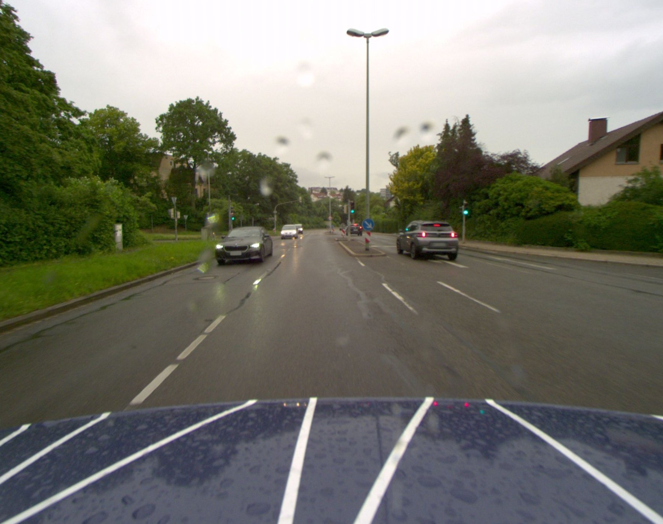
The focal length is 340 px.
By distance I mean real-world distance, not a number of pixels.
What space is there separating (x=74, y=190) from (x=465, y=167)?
86.6ft

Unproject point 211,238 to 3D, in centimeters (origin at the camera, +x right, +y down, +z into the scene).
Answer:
(-675, -133, 1879)

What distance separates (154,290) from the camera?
910cm

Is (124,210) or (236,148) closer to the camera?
(124,210)

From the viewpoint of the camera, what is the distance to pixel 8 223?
10574mm

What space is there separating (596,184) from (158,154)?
55.7 meters

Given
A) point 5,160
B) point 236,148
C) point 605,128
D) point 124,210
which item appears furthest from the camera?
point 236,148

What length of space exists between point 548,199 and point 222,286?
1828 centimetres

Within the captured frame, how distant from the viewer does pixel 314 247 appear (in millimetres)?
23480

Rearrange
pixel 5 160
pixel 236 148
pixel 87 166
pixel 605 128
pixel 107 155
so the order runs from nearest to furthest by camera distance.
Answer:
pixel 5 160, pixel 87 166, pixel 605 128, pixel 107 155, pixel 236 148

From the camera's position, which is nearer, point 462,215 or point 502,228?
point 502,228

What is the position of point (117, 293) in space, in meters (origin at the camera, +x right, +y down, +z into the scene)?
(-5.32, 0.75, 8.36)

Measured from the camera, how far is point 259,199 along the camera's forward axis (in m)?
67.9

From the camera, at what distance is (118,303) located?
25.0ft

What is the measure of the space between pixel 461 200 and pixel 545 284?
20.2 m

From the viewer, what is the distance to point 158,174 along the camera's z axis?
60257mm

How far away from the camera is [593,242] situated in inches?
666

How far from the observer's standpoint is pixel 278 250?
20922 millimetres

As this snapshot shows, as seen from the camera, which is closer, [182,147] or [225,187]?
[182,147]

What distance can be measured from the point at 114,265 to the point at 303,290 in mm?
5786

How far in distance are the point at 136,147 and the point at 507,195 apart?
5033 cm

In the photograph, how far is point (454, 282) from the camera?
9.28 meters

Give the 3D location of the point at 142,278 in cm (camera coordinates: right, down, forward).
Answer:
(-551, 45, 978)
